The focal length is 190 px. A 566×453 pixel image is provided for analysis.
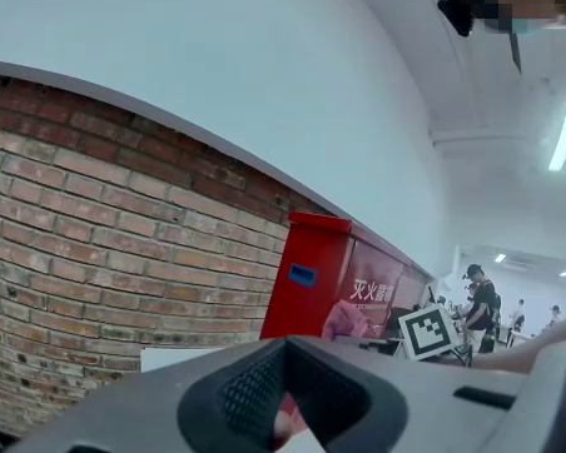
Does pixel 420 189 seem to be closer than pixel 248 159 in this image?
No

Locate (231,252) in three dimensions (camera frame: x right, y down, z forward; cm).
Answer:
(-18.5, 9.0, 65.5)

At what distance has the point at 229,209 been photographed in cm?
64.4

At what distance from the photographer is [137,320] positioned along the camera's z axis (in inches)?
18.33

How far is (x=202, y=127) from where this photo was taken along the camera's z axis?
17.21 inches

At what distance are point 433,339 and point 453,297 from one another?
5.183 m

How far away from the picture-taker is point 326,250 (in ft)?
1.196

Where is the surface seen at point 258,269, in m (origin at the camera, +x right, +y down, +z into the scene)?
(-0.097, 0.170, 0.728)

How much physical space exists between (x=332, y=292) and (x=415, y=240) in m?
1.579

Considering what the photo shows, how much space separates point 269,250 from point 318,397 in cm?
68.8

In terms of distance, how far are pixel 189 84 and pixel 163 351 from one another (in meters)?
0.805

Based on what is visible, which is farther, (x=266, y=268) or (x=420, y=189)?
(x=420, y=189)

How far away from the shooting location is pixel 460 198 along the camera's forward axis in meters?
2.661

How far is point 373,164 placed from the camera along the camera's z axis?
0.936 m

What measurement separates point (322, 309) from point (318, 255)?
0.107 metres

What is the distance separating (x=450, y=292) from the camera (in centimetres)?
328.5

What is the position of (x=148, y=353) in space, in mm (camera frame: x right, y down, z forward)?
(-439, 400, 455)

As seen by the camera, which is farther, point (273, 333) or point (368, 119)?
point (368, 119)

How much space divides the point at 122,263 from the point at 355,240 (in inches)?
24.37

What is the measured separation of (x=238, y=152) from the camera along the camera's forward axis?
534mm

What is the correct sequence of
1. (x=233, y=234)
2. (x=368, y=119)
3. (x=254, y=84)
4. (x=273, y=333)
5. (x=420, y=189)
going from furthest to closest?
(x=420, y=189)
(x=368, y=119)
(x=233, y=234)
(x=254, y=84)
(x=273, y=333)

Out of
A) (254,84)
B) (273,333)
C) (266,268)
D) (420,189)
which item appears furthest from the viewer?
(420,189)

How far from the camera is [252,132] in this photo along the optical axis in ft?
1.702
